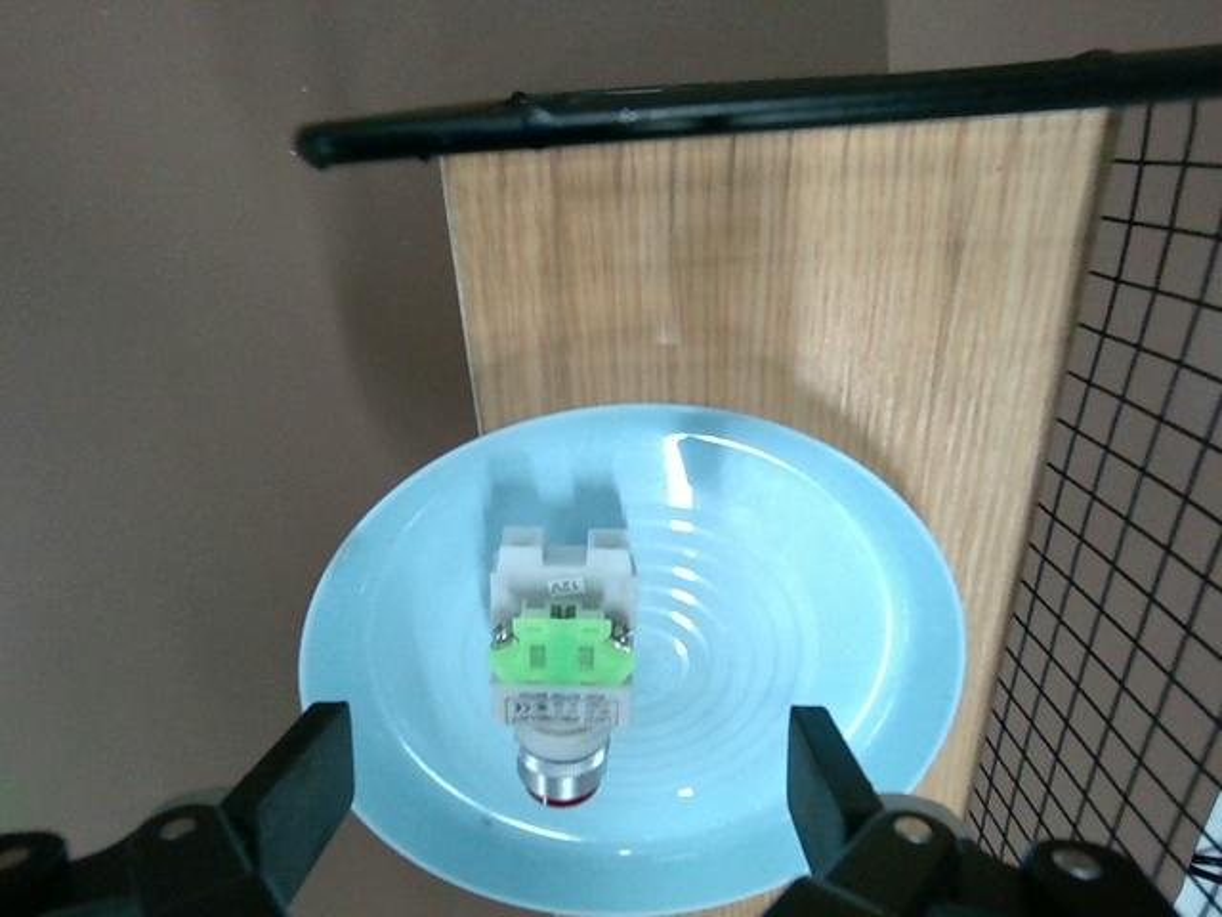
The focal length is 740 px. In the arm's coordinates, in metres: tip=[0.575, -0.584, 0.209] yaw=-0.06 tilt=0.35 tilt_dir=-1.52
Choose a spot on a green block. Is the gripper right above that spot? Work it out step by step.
Green block: at (562, 650)
Spot straight below the gripper: (571, 674)
Error right in the picture ≈ -0.001 m
Error up in the picture ≈ 0.008 m
Picture right, in the arm's axes = (cos(yaw), sin(yaw)) = (cos(-0.06), sin(-0.06)) = (0.998, -0.060)
Picture up, in the arm's axes = (-sin(yaw), cos(yaw)) = (0.060, 0.998)
Move = error right * picture right + error up * picture up = -0.001 * (0.998, -0.060) + 0.008 * (0.060, 0.998) = (-0.001, 0.008) m
New position = tip + move = (0.575, -0.584) + (-0.001, 0.008) = (0.574, -0.576) m
Length of the move = sqrt((-0.001)^2 + 0.008^2) = 0.008 m
Lined up (within 0.02 m)? 0.008 < 0.02, so yes
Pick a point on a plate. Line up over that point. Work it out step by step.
Plate: at (762, 612)
Spot straight below the gripper: (571, 674)
Error right in the picture ≈ 0.055 m
Error up in the picture ≈ -0.006 m (as if seen from straight overhead; perspective puts the point's pixel above the landing spot)
Picture right, in the arm's axes = (cos(yaw), sin(yaw)) = (cos(-0.06), sin(-0.06)) = (0.998, -0.060)
Picture up, in the arm's axes = (-sin(yaw), cos(yaw)) = (0.060, 0.998)
Move = error right * picture right + error up * picture up = 0.055 * (0.998, -0.060) + (-0.006) * (0.060, 0.998) = (0.055, -0.009) m
New position = tip + move = (0.575, -0.584) + (0.055, -0.009) = (0.630, -0.593) m
Length of the move = sqrt(0.055^2 + (-0.009)^2) = 0.056 m
Lined up already (within 0.02 m)? 0.056 >= 0.02, so no
